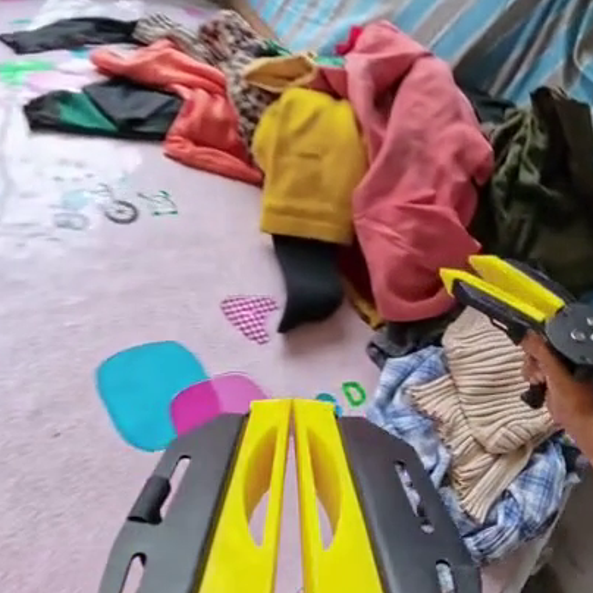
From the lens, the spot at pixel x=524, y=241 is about 864 mm away.
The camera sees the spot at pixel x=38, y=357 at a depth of 428 mm.
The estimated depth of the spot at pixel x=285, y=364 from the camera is 609 mm.
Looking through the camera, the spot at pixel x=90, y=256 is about 561 mm away.
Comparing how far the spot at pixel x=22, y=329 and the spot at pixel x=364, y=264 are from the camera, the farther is the spot at pixel x=364, y=264.
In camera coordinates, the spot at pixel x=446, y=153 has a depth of 685 mm.
